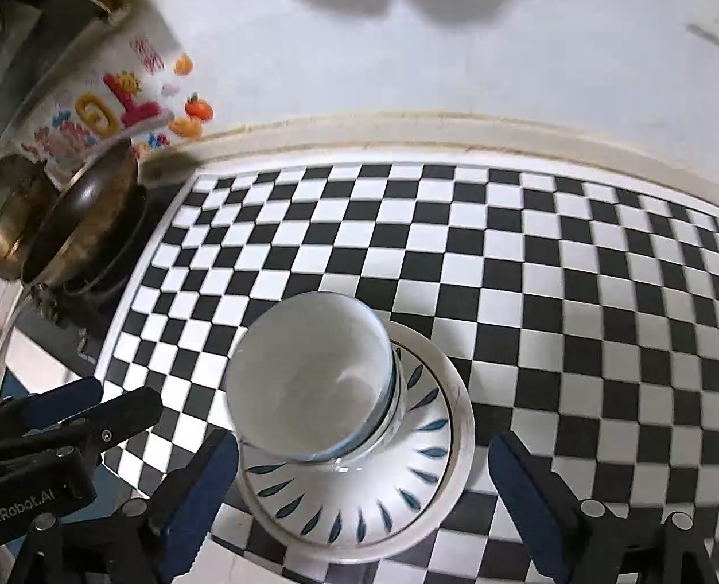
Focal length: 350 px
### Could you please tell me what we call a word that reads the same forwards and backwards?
A palindrome

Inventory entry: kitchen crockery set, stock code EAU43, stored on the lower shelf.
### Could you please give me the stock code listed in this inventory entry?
The stock code listed is EAU43.

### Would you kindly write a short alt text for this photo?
Stacked bowls and plate on a checkered surface

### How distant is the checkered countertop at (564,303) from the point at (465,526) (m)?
About 0.221 m

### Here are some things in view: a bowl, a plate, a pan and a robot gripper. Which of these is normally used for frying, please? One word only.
Pan

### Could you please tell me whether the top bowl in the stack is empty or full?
It looks empty

